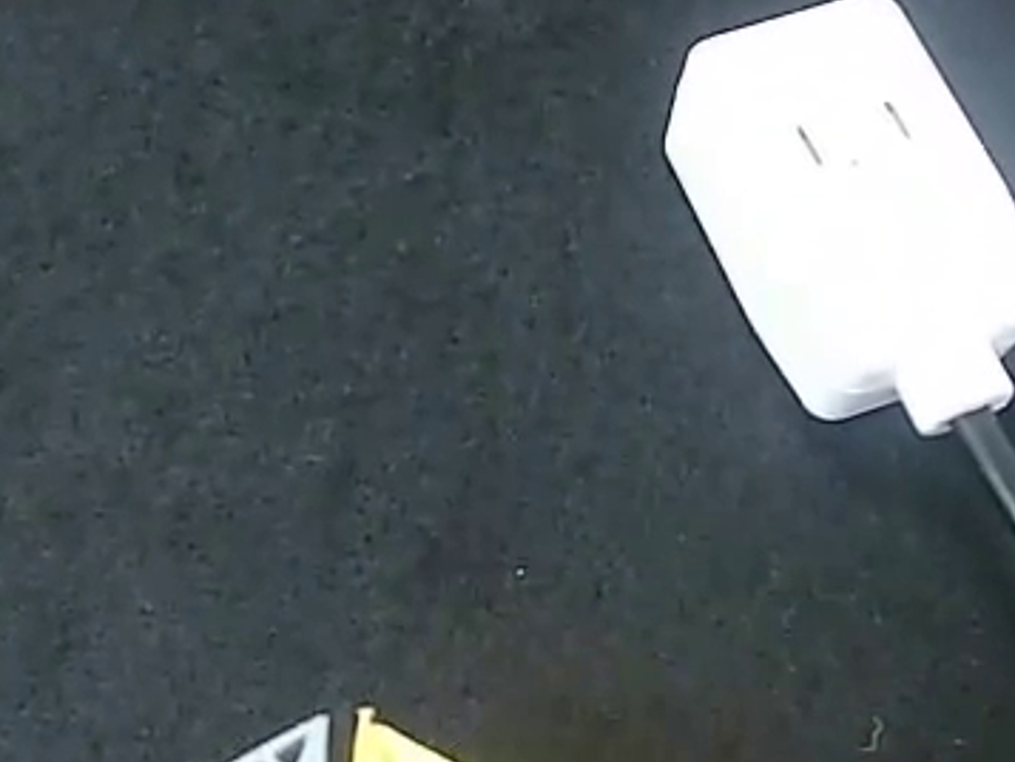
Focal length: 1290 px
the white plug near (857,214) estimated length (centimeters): 5.5
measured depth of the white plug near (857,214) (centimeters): 15.7
